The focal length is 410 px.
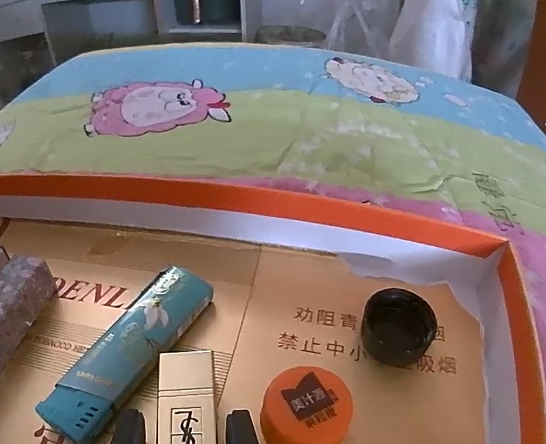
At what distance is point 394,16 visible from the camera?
1622 mm

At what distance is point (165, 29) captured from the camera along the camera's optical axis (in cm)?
146.6

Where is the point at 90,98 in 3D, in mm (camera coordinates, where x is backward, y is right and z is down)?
(-333, -155, -118)

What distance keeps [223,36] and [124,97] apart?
1.311 meters

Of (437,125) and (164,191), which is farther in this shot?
(437,125)

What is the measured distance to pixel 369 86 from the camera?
359 millimetres

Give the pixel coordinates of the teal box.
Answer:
(129, 345)

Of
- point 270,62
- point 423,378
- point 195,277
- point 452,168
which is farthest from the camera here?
point 270,62

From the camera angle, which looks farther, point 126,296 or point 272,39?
point 272,39

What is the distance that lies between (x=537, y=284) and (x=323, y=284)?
12.9cm

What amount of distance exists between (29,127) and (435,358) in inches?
13.05

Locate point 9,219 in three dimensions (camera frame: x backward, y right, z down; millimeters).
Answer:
(-203, -150, -8)

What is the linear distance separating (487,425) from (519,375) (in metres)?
0.022

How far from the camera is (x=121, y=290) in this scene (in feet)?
0.548

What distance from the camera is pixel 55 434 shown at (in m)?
0.113

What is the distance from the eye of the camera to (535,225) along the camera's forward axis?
0.767 feet

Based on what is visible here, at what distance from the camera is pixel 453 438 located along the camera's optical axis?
0.401ft

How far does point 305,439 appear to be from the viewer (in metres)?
0.110
